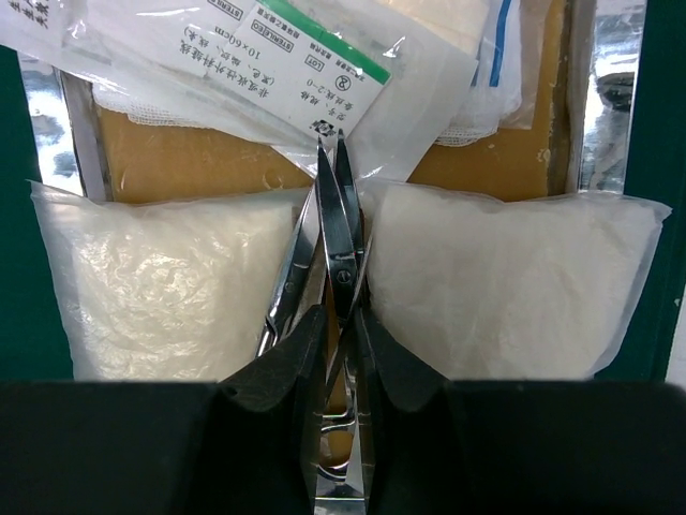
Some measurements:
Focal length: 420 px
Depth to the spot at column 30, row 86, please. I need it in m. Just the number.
0.136

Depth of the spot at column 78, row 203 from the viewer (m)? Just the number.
0.142

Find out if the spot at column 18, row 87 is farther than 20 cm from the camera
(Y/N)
N

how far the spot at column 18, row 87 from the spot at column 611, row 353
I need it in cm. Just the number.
21.7

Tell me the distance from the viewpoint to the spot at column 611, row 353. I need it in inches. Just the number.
4.9

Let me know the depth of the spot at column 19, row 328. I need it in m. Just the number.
0.175

